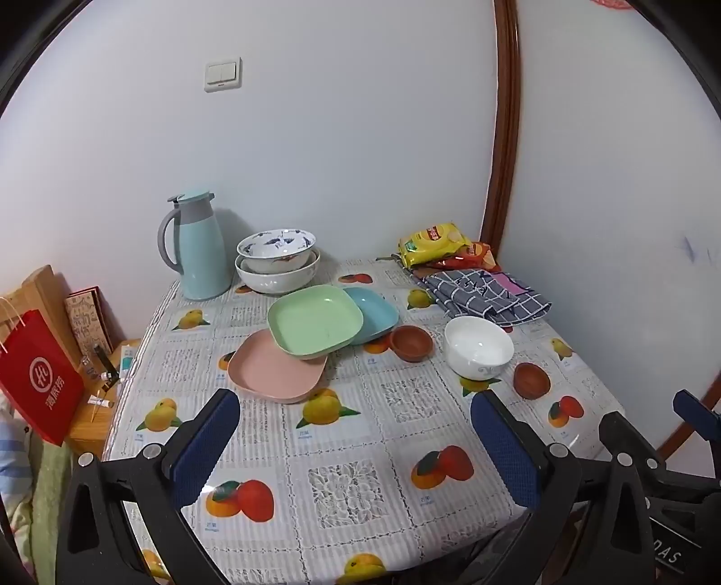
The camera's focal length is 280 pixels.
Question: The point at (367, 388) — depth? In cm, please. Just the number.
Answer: 39.8

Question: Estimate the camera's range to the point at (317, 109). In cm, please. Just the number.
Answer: 52.9

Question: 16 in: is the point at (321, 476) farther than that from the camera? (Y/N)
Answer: N

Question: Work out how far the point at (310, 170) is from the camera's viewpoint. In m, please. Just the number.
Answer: 0.616

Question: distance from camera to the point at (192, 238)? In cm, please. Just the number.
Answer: 49.1

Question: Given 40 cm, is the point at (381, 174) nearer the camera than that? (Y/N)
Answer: N

